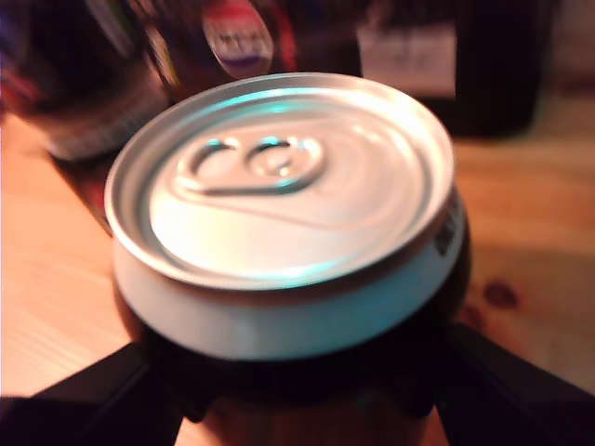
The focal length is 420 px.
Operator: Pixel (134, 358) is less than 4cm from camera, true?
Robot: Nope.
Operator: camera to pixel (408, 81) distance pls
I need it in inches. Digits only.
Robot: 10.7
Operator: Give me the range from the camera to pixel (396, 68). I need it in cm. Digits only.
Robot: 27.0
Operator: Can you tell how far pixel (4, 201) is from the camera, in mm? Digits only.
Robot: 385
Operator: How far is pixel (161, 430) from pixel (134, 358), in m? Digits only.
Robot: 0.020
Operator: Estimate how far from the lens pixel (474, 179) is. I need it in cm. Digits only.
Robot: 25.9
